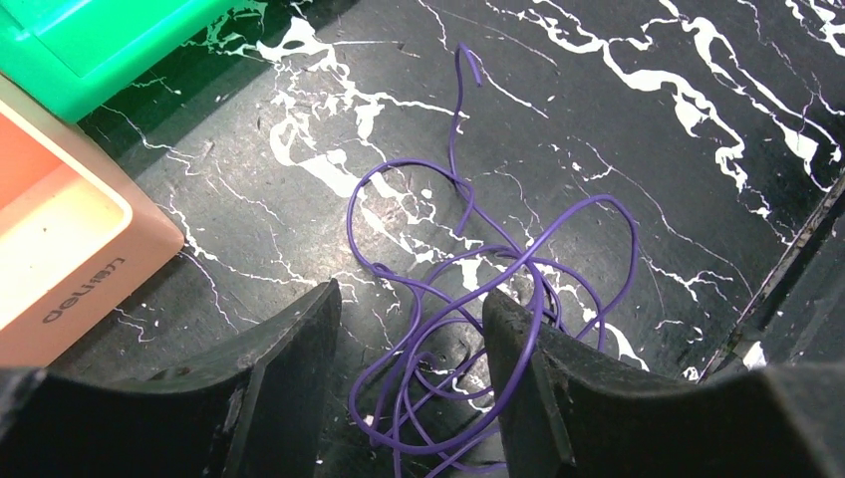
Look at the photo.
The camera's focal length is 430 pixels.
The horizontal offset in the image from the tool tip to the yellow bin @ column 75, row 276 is 10.6 cm left.
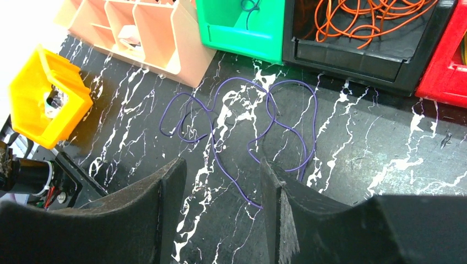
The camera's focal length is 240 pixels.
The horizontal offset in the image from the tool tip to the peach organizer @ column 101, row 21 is 22.7 cm left.
